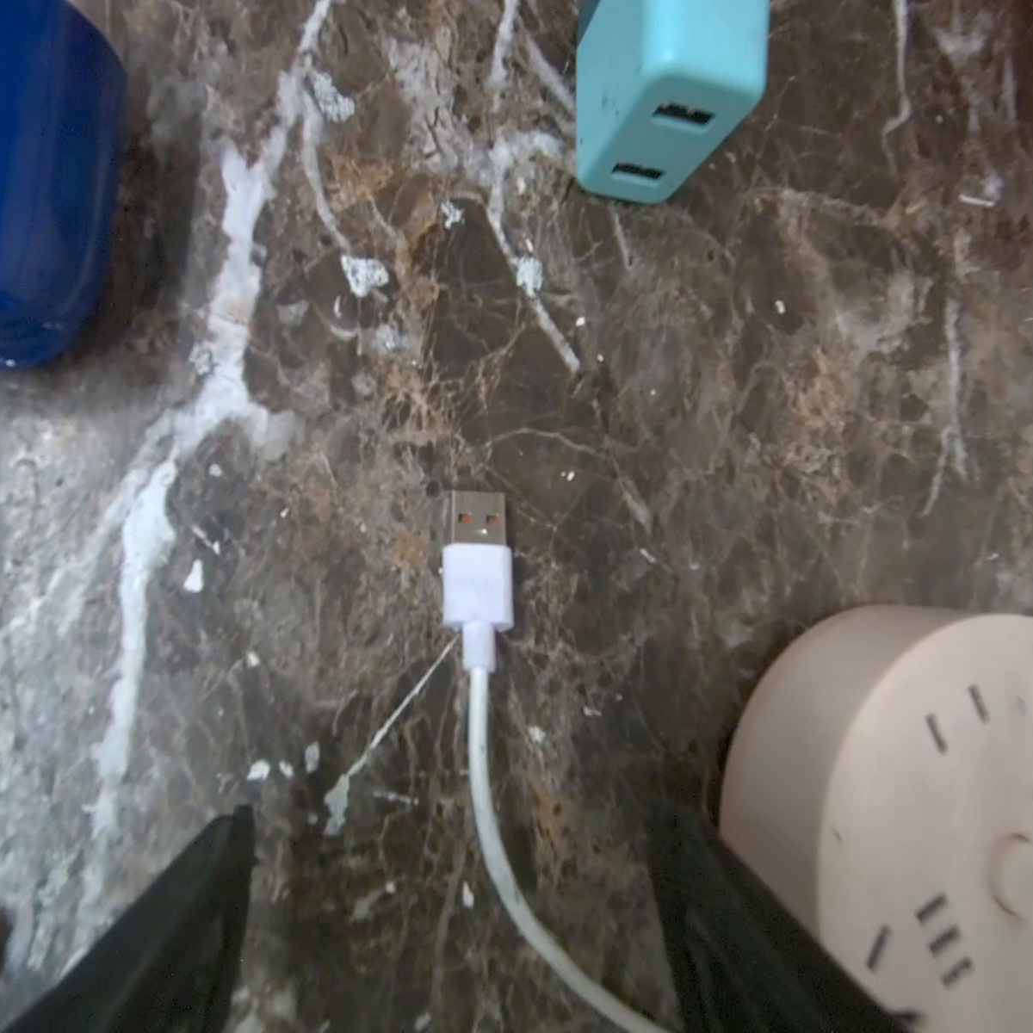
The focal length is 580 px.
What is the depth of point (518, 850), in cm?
12.7
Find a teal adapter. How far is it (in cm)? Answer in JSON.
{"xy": [674, 58], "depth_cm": 10.8}
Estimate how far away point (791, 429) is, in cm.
15.1
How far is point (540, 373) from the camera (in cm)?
13.8
